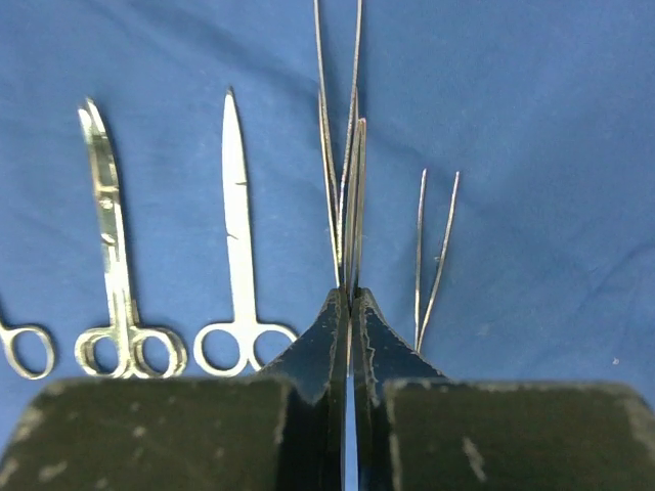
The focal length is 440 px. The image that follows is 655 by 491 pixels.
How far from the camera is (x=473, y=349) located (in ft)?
0.669

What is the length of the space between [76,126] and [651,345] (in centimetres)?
28.3

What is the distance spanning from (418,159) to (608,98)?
83 mm

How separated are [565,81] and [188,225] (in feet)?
0.583

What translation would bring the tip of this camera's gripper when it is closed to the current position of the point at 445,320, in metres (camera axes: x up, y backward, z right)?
(-0.018, -0.054, 0.047)

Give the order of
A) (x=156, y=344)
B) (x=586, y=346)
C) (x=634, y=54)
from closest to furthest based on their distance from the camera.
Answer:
(x=634, y=54)
(x=586, y=346)
(x=156, y=344)

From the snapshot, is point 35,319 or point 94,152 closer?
point 94,152

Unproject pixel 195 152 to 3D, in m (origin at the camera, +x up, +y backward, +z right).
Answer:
(0.042, -0.204, -0.059)

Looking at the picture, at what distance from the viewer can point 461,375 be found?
0.678 ft

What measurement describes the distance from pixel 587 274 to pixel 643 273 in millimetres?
24

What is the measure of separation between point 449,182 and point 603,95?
73mm

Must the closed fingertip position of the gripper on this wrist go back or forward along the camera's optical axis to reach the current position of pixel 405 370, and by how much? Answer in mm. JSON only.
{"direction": "back", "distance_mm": 70}

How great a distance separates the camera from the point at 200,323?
22.0cm

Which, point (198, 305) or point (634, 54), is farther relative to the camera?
point (198, 305)

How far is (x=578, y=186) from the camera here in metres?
0.185

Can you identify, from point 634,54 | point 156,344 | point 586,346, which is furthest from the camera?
point 156,344

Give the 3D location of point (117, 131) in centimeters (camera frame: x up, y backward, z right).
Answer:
(5.2, -20.7, -9.5)

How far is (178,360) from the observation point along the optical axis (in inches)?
8.79

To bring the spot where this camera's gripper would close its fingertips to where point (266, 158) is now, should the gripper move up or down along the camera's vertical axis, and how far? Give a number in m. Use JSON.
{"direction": "up", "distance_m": 0.056}

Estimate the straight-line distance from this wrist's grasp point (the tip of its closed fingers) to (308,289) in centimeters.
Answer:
6.2

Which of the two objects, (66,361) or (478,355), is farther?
(66,361)

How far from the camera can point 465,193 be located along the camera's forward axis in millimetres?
192

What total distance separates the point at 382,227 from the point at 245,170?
67mm

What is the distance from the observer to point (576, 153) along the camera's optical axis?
18.3cm

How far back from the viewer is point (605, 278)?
0.190 meters

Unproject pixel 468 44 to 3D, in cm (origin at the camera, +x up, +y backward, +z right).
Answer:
(8.4, -18.1, 5.9)

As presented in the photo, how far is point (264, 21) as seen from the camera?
19.0 centimetres
